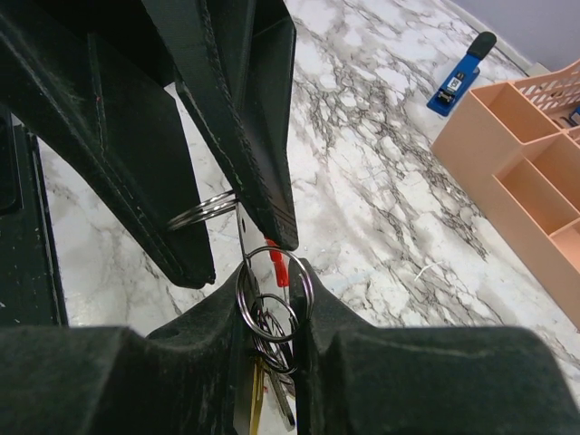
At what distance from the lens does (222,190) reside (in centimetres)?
36.0

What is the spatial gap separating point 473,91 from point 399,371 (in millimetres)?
420

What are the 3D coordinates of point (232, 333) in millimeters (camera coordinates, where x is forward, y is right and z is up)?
(77, -13, -25)

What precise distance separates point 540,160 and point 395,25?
1.172ft

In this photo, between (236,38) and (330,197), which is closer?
(236,38)

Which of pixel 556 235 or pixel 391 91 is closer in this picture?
pixel 556 235

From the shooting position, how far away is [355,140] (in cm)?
43.1

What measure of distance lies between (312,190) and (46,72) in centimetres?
31.2

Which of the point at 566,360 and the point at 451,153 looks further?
the point at 451,153

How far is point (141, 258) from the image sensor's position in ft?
1.01

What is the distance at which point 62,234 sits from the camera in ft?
1.01

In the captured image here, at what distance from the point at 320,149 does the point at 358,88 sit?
0.14 m

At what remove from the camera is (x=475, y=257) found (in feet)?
1.20

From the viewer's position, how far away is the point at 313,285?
107mm

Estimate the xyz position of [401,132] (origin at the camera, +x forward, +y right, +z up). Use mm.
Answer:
(453, 140, 110)

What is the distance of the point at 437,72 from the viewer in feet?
1.78

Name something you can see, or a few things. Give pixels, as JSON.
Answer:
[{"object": "keyring", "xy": [272, 304]}]

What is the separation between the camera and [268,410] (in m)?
0.26
